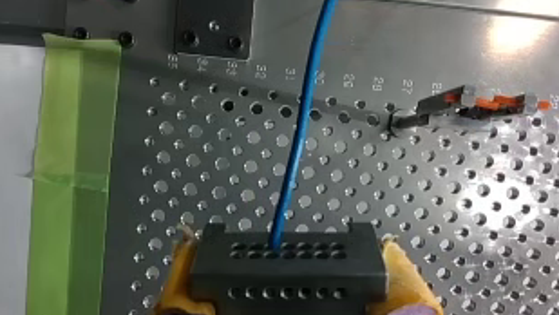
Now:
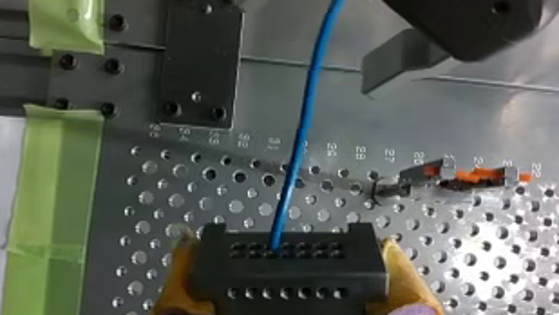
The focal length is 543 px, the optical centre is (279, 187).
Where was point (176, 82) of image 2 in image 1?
[193, 11]
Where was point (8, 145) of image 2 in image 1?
[28, 75]
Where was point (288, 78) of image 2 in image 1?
[305, 7]
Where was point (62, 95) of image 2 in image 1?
[80, 24]
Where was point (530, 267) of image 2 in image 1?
[543, 198]
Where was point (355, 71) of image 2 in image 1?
out of view
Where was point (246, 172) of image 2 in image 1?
[264, 104]
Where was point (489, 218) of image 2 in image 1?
[504, 149]
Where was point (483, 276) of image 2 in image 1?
[496, 206]
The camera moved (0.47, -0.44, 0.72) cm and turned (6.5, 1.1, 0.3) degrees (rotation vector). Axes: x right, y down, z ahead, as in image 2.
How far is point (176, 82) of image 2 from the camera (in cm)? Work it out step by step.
In image 1: (193, 11)
Lens distortion: small
With the camera's turn undone = (193, 11) rotated by (-6.5, -1.1, -0.3) degrees = (184, 77)
Parallax in x = 184 - 176 = 8 px, too small to triangulate
Depth: about 36.4 cm
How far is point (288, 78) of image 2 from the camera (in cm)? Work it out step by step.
In image 1: (305, 7)
Lens distortion: small
With the camera's turn undone = (305, 7) rotated by (-6.5, -1.1, -0.3) degrees = (293, 73)
Parallax in x = 293 - 288 = 5 px, too small to triangulate
Depth: about 37.1 cm
